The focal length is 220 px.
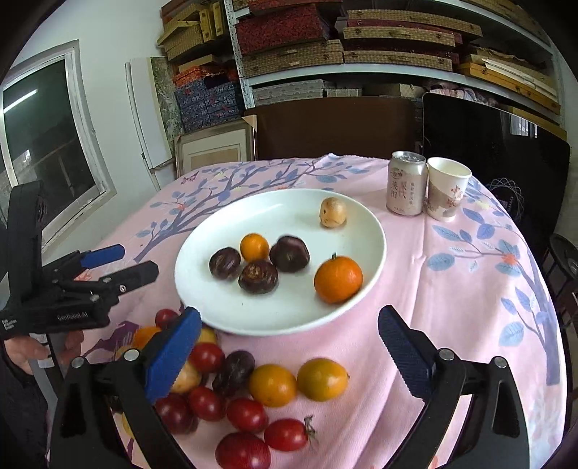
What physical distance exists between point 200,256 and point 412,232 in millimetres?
299

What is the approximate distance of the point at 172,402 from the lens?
0.127 metres

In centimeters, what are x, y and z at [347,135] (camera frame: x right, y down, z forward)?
(28.1, -54.5, 97.2)

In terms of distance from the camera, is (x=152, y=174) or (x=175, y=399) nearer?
(x=175, y=399)

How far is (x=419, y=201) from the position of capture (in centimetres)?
29.5

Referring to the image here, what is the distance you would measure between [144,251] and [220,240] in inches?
6.90

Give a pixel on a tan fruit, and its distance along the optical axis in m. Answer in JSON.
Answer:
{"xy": [332, 213], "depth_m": 0.289}

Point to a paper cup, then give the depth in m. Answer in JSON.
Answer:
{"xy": [448, 188], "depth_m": 0.247}

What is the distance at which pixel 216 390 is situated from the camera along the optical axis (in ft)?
0.471

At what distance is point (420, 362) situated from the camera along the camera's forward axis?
6.5 centimetres

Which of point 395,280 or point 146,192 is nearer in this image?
point 395,280

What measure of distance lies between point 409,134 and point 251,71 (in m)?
0.881

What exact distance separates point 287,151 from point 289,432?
3.944 feet

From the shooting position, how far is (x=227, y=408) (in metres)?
0.134

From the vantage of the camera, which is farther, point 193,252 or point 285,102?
point 285,102

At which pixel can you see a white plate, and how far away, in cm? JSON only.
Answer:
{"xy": [282, 217], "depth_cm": 34.6}

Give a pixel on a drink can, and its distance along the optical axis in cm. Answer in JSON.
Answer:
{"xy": [406, 183], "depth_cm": 28.2}

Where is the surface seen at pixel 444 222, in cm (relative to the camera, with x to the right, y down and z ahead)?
(23.7, -3.7, 28.3)

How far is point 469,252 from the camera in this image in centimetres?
22.3

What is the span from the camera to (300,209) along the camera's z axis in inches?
13.67

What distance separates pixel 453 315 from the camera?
17.0cm
